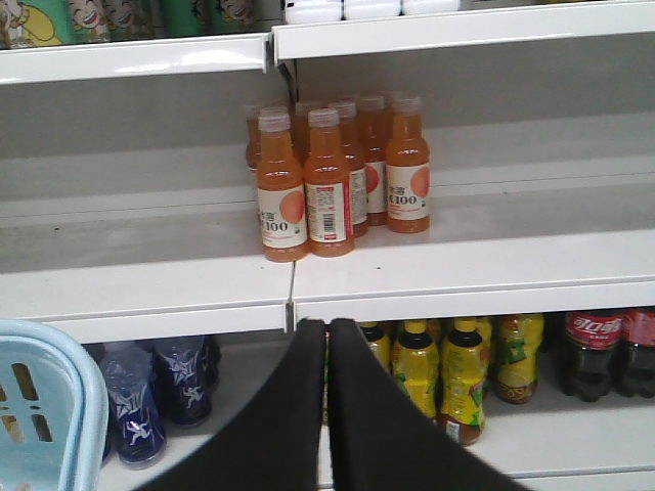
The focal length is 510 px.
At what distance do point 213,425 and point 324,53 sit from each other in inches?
24.59

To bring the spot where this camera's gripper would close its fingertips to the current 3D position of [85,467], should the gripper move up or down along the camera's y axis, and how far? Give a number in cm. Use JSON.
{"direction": "down", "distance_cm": 7.5}

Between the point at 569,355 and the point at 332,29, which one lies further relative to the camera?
the point at 569,355

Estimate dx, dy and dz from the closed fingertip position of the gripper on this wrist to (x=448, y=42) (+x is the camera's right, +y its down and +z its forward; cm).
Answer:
(11.7, -20.9, 35.9)

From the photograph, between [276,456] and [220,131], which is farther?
[220,131]

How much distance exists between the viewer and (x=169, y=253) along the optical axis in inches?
29.64

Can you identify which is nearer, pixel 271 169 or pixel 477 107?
pixel 271 169

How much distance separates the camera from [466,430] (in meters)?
0.731

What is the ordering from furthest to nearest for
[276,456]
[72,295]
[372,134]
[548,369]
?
[548,369] → [372,134] → [72,295] → [276,456]

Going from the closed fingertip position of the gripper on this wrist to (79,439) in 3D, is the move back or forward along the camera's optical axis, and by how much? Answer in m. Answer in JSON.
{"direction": "forward", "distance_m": 0.117}

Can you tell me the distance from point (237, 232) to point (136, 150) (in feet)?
0.790

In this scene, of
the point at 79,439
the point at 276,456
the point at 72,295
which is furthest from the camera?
the point at 72,295

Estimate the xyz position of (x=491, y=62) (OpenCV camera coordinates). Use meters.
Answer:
(0.272, -0.275, 0.827)

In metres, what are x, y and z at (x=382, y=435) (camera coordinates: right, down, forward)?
(0.008, 0.029, 0.071)

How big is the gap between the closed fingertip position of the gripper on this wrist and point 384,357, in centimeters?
63.9

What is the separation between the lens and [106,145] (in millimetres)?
869

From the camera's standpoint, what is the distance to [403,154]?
0.720 m

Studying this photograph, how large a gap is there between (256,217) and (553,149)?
0.526 m

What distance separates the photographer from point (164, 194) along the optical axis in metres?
0.897

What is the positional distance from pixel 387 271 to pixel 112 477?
50.7cm

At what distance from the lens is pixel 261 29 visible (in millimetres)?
748

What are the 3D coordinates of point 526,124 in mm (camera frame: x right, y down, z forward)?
(343, -183, 863)

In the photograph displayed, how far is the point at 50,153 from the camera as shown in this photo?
87.4 cm

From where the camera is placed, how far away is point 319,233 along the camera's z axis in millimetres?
689

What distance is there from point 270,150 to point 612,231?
19.21 inches

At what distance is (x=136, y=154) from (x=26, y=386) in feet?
2.138

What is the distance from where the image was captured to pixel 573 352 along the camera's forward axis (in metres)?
0.803
